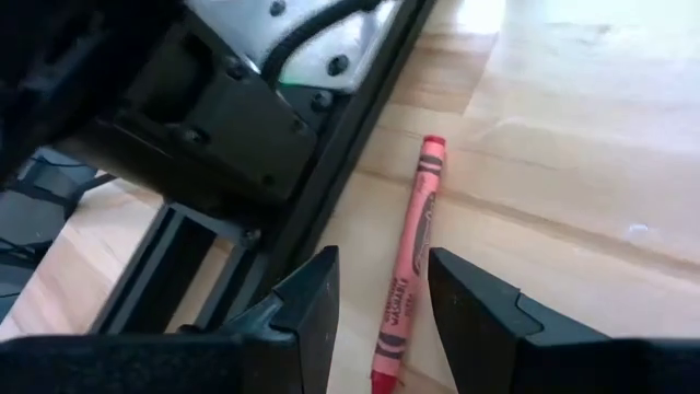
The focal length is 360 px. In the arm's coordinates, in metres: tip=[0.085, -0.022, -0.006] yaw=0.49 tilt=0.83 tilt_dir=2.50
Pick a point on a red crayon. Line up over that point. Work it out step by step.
Red crayon: at (411, 258)
Spot straight below the gripper: (398, 268)
Offset right in the image ≈ 0.005 m
Offset up in the image ≈ 0.003 m
Image right, in the arm's axes = (cos(yaw), sin(yaw)) = (cos(0.49), sin(0.49)) = (0.882, 0.471)
Image up, in the arm's axes = (-sin(yaw), cos(yaw)) = (-0.471, 0.882)
Move = offset right · image right + offset up · image up = 0.005 · (0.882, 0.471) + 0.003 · (-0.471, 0.882) = (0.003, 0.005) m
Goal = tip + move = (0.085, -0.022) + (0.003, 0.005) = (0.088, -0.017) m
Distance to move = √(0.003² + 0.005²) = 0.006 m
Lined up already (within 0.02 m)? 0.006 < 0.02, so yes
